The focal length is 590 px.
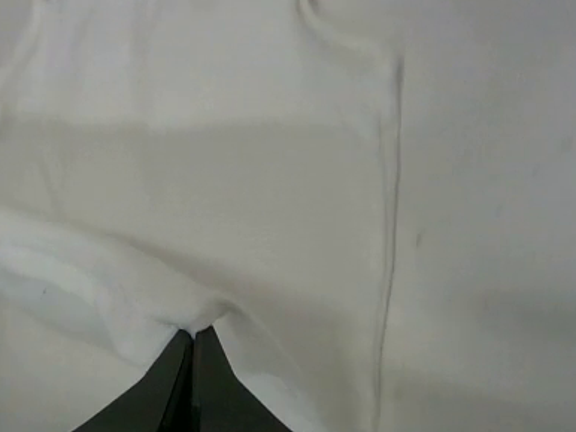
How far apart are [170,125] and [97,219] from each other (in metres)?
0.087

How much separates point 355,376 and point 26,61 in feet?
1.044

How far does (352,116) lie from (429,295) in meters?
0.076

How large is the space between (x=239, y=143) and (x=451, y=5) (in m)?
0.107

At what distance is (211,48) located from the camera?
0.288 metres

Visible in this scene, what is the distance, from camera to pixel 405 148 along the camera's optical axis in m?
0.227

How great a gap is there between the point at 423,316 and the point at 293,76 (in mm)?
114

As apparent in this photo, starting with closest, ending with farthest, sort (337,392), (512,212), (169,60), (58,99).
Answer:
(512,212) → (337,392) → (169,60) → (58,99)

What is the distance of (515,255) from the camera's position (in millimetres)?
204

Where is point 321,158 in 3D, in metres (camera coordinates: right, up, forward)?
(0.013, 0.023, 0.250)

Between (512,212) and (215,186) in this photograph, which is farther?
(215,186)

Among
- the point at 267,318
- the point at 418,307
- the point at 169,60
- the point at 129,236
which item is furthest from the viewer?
the point at 129,236

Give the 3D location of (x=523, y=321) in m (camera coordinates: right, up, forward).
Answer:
(0.077, -0.035, 0.202)

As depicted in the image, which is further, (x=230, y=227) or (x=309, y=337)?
(x=230, y=227)

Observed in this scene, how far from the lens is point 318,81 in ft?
0.822

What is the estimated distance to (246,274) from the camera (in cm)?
27.7

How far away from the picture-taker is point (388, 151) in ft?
0.760

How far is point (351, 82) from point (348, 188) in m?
0.042

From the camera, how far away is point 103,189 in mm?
347

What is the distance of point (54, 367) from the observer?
392 millimetres

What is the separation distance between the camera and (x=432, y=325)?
0.727 feet

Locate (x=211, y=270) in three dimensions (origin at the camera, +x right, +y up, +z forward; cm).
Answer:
(-3.9, -2.7, 29.1)

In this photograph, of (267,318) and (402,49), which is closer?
(402,49)
